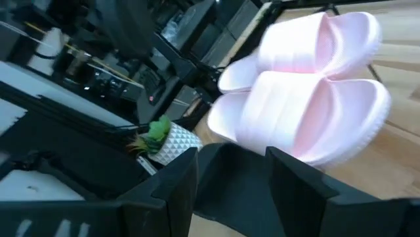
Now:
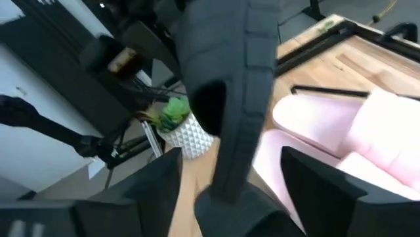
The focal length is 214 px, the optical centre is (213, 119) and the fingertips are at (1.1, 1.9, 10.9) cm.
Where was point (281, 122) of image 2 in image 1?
[225, 88]
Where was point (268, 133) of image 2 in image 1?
[219, 101]
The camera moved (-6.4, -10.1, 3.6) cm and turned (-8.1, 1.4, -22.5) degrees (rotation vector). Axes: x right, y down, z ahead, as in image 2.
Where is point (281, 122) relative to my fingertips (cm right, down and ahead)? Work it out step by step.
Match in image 1: (225, 88)
Lens distortion: small
Corrected for the turn = (225, 88) rotated by (8.1, -1.4, 22.5) degrees = (237, 63)
Parallax in y = 63 - 122 = -59 px
Pixels from centre = 63 - 119 = -56 px
Depth = (focal length * move down - pixels from centre * move ahead) / parallax = (214 * (-10.1) - (-56) * 3.6) / (-59) = (-2161.4 - (-201.6)) / (-59) = -1959.8 / (-59) = 33.2 cm
Right of the camera = (x - centre x) * depth / focal length = (281 - 213) * 33.2 / 214 = 10.5 cm
Down from the camera = (y - centre y) * depth / focal length = (122 - 119) * 33.2 / 214 = 0.5 cm
Offset = (right, down, depth) - fingertips = (10.5, 0.5, 33.2) - (1.1, 1.9, 10.9) = (9.4, -1.4, 22.3) cm
Would the fingertips close on that exact spot? no
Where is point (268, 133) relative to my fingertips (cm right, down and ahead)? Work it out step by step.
Match in image 1: (219, 101)
Lens distortion: small
Corrected for the turn = (219, 101) rotated by (8.1, -1.4, 22.5) degrees = (226, 74)
Parallax in y = 74 - 133 = -59 px
Pixels from centre = 74 - 119 = -45 px
Depth = (focal length * move down - pixels from centre * move ahead) / parallax = (214 * (-10.1) - (-45) * 3.6) / (-59) = (-2161.4 - (-162)) / (-59) = -1999.4 / (-59) = 33.9 cm
Right of the camera ~ 8.7 cm
Down from the camera ~ 2.4 cm
Offset = (right, down, depth) - fingertips = (8.7, 2.4, 33.9) - (1.1, 1.9, 10.9) = (7.6, 0.5, 23.0) cm
Would the fingertips close on that exact spot? no
